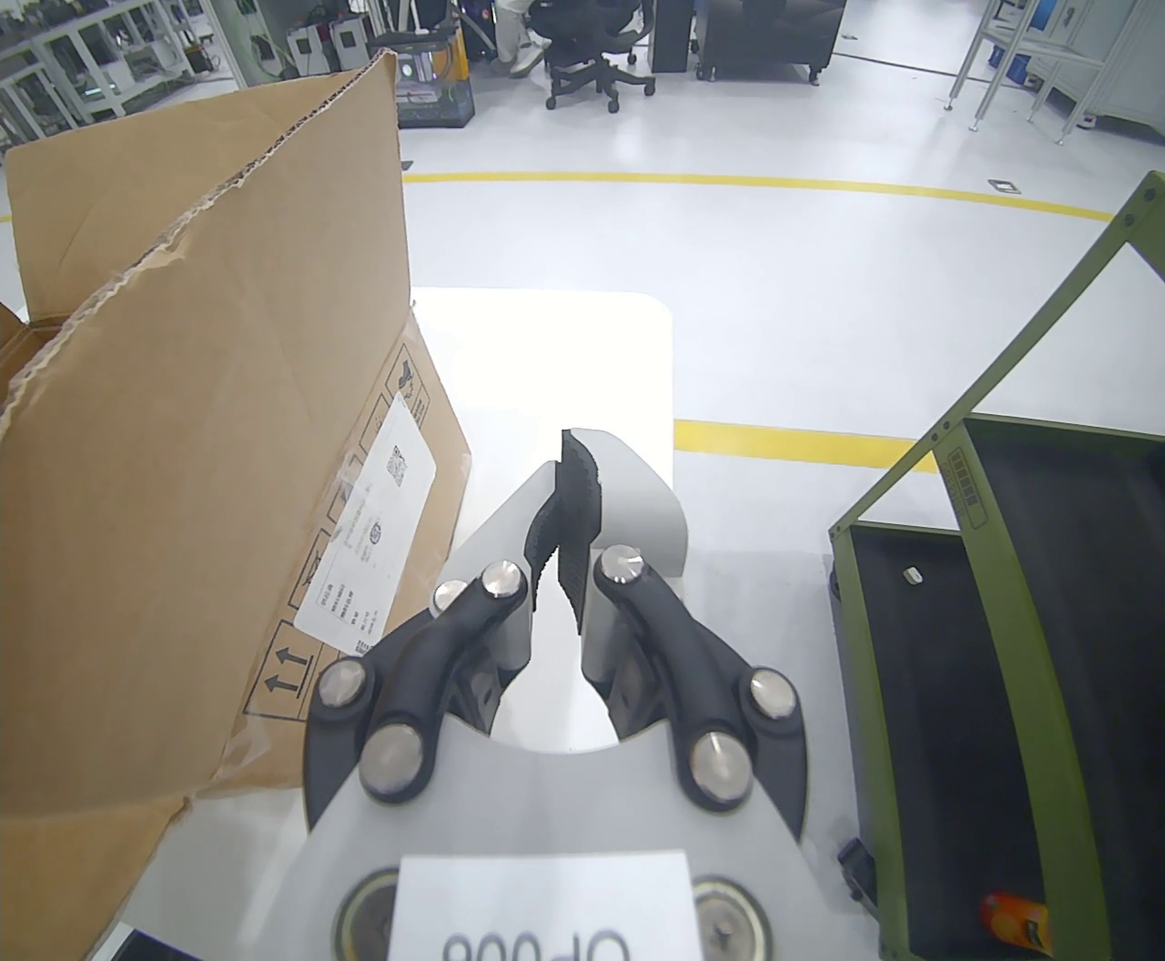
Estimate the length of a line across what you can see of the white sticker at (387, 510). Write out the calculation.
Real span ≈ 12.5 cm
Edge pixels: (330, 644), (421, 434)
Apparent span = √((421 − 330)² + (644 − 434)²) = 229 px
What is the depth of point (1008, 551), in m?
0.453
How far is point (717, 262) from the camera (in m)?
1.547
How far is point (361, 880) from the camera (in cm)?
5.0
